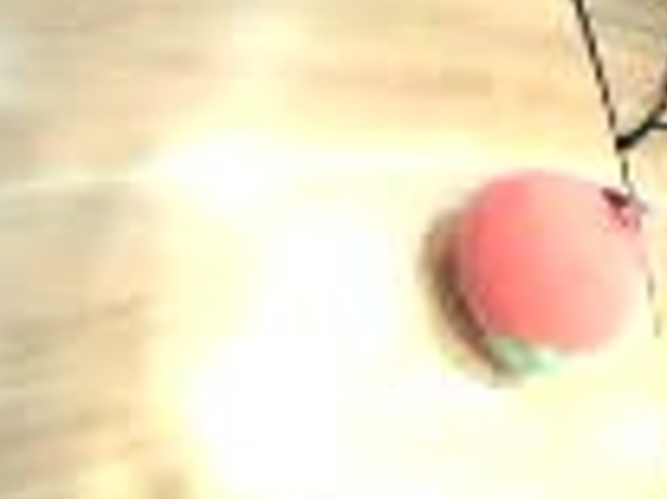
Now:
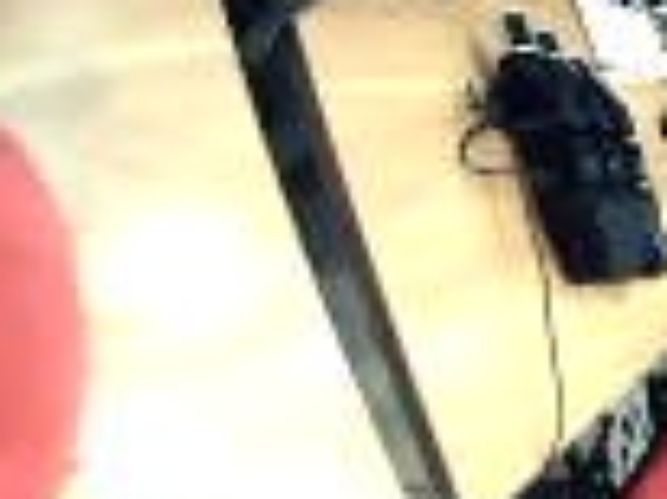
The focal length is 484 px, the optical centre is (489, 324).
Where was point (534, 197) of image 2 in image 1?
out of view
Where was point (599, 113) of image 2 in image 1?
out of view
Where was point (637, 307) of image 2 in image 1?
out of view
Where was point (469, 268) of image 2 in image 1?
out of view
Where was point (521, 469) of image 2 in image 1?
out of view
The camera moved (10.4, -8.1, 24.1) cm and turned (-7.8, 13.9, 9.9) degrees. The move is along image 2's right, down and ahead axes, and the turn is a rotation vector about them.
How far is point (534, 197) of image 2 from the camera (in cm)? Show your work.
In image 1: out of view, so can't triangulate
Depth by eye ≈ 39.0 cm
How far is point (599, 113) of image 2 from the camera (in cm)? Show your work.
In image 1: out of view, so can't triangulate
Depth by eye ≈ 37.8 cm
